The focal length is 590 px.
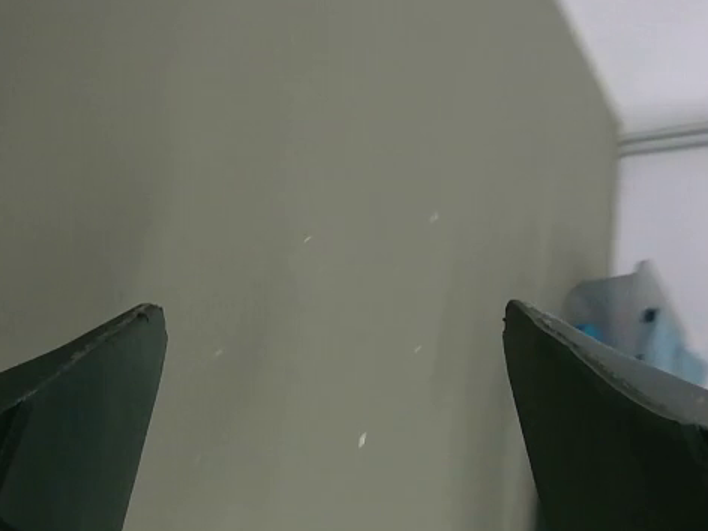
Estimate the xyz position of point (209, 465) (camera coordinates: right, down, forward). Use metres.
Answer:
(-0.073, 0.100, 0.295)

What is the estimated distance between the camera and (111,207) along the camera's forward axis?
0.253 meters

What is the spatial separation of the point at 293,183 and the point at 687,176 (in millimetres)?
831

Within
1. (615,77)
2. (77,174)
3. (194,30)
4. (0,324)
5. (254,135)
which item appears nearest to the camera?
(0,324)

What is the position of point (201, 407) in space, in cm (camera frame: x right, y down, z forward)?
(-7.6, 7.0, 29.1)

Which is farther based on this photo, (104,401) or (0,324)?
(0,324)

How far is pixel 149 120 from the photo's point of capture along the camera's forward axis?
0.879 ft

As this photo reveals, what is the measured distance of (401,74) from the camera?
0.441 metres

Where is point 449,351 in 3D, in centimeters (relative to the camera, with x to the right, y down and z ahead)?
(7.8, 7.1, 49.0)

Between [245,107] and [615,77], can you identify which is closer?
[245,107]

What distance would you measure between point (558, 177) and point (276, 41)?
18.87 inches

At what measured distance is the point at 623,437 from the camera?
9.1 centimetres

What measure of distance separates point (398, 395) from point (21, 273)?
0.911 feet

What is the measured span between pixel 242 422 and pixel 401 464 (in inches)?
6.45

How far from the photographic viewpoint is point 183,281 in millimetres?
283

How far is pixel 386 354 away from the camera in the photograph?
0.418m

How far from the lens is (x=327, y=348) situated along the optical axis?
0.368m

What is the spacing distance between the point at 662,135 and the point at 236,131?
882 mm

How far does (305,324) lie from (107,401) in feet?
0.790

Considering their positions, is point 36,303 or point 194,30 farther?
point 194,30

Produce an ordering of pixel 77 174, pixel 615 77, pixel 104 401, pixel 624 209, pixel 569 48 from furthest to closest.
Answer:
pixel 624 209, pixel 615 77, pixel 569 48, pixel 77 174, pixel 104 401

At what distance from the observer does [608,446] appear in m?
0.095

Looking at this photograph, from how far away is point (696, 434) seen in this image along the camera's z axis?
2.89 inches
